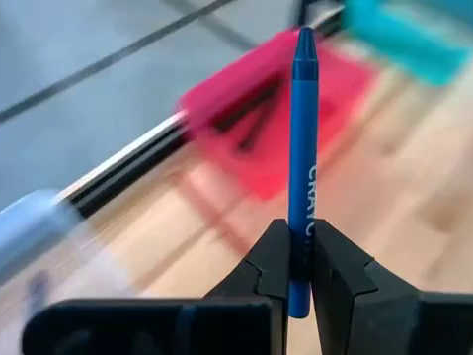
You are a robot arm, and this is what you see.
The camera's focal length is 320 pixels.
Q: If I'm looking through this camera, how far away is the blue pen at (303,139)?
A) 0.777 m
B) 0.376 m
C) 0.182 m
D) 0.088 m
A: D
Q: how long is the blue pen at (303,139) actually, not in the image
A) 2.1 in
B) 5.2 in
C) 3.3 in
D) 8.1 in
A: C
